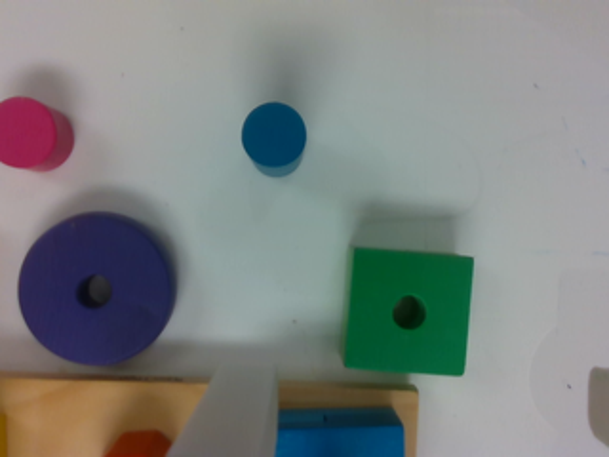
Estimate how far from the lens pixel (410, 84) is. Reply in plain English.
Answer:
Pixel (410, 84) sits 12.6 inches from the camera.
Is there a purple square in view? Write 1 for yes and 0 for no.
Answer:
0
